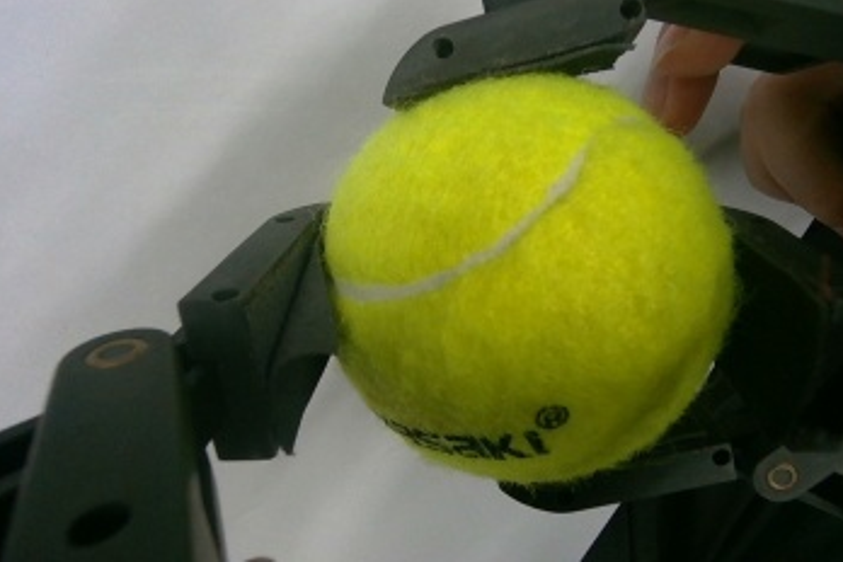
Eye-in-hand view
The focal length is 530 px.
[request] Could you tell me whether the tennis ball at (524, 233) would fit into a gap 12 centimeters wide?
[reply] yes
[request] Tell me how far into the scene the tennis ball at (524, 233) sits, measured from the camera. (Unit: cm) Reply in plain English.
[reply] The depth is 7.2 centimeters.
